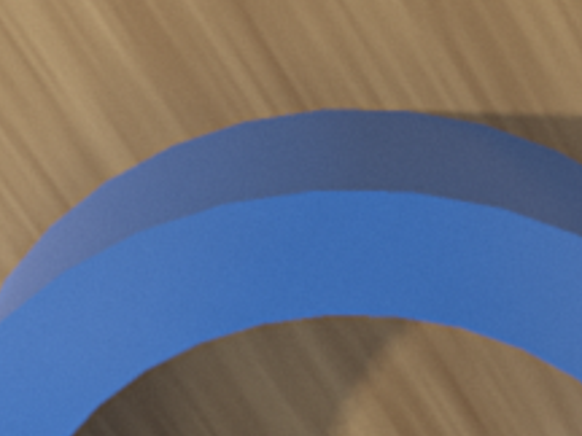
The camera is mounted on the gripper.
Operator: closest to cam between the surface at (303,383) and the surface at (90,310)?
Options: the surface at (303,383) | the surface at (90,310)
Robot: the surface at (90,310)
Operator: closest to cam between the surface at (281,372) and the surface at (454,200)?
Options: the surface at (454,200) | the surface at (281,372)
Robot: the surface at (454,200)
Operator: Could you check if the surface at (451,114) is closer to the camera than 20 cm?
Options: No | Yes
Robot: Yes
